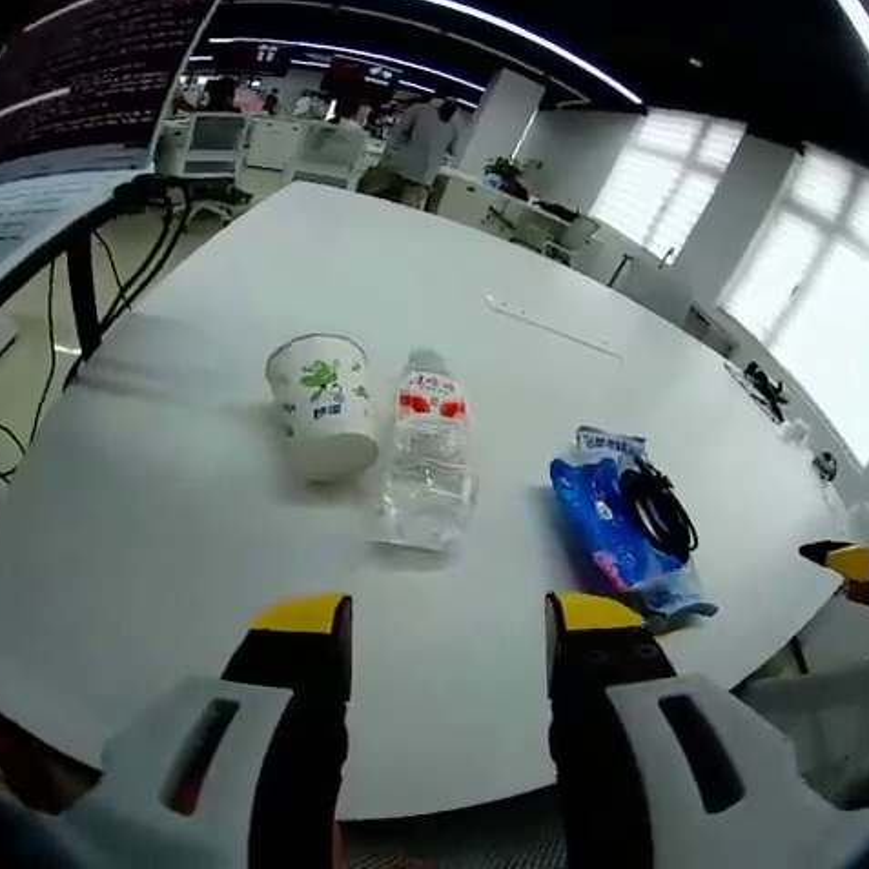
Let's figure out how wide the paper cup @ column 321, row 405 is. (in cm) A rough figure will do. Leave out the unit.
6
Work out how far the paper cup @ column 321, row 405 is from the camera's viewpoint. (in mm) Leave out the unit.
211
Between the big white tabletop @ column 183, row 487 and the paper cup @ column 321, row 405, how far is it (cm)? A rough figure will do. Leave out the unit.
11
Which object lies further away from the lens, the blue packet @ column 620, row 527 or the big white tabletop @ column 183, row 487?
blue packet
